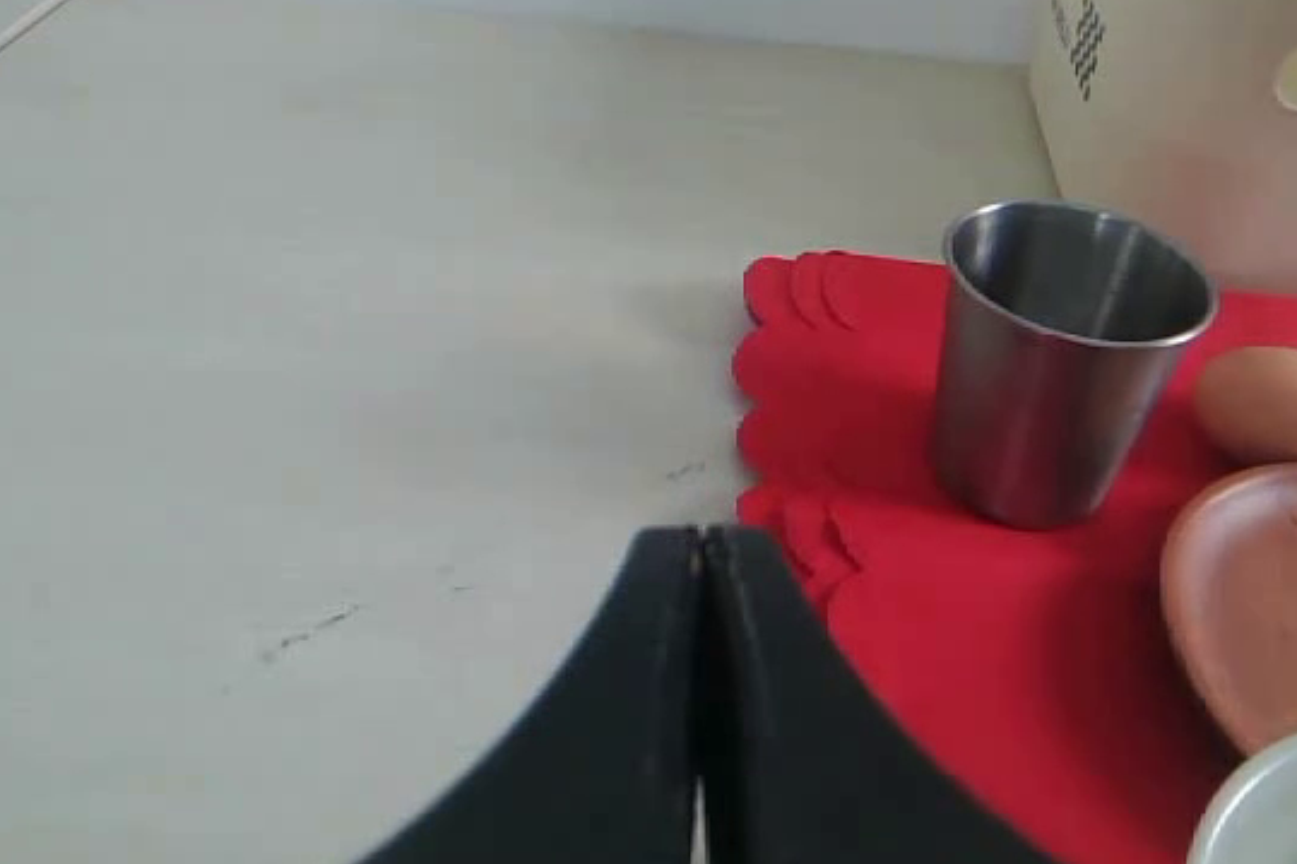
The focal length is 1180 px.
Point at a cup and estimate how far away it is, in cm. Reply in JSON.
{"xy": [1057, 359], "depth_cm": 31.9}
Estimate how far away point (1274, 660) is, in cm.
32.4
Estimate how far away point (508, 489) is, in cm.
36.9
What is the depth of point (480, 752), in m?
0.29
